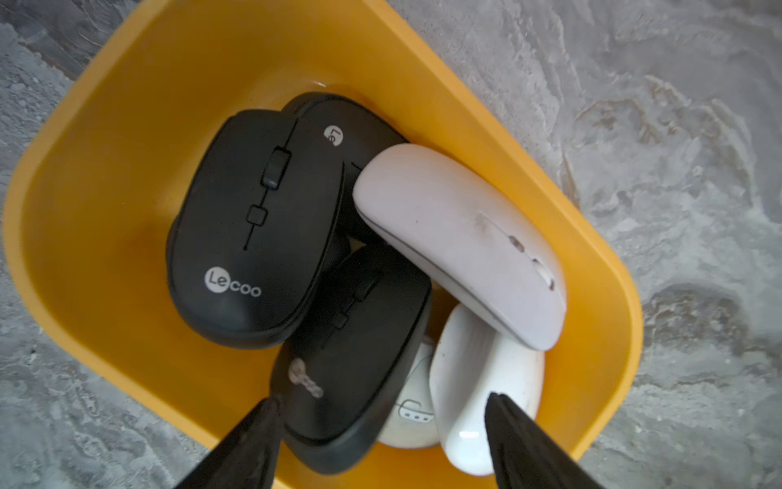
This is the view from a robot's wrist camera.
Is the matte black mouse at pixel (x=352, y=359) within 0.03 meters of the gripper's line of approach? yes
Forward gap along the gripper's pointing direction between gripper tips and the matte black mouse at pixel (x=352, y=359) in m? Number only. 0.018
